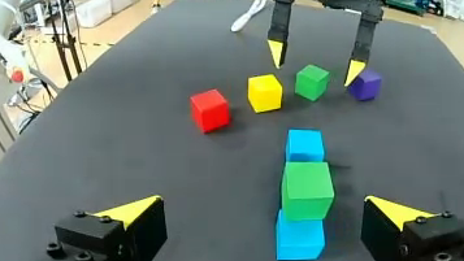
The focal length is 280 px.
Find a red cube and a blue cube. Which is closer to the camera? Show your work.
Red cube: at (211, 113), depth ≈ 27.5 cm
Blue cube: at (304, 147), depth ≈ 23.7 cm
Comparison: 23.7 < 27.5
Closer to the camera: blue cube
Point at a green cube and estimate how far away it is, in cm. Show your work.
Pixel: (307, 179)
Opposite edges: (282, 191), (333, 191)
Apparent size = 333 − 282 = 51 px
Physical size ≈ 3.2 cm
Distance = focal length × physical size ÷ apparent size = 280 × 3.2 ÷ 51 = 17.6 cm
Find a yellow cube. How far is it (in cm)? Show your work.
Pixel: (263, 87)
Opposite edges: (265, 75), (265, 111)
Apparent size = 111 − 75 = 36 px
Physical size ≈ 4.0 cm
Distance = focal length × physical size ÷ apparent size = 280 × 4.0 ÷ 36 = 31.1 cm
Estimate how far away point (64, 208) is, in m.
0.184
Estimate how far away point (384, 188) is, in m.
0.238
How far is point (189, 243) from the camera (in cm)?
18.5
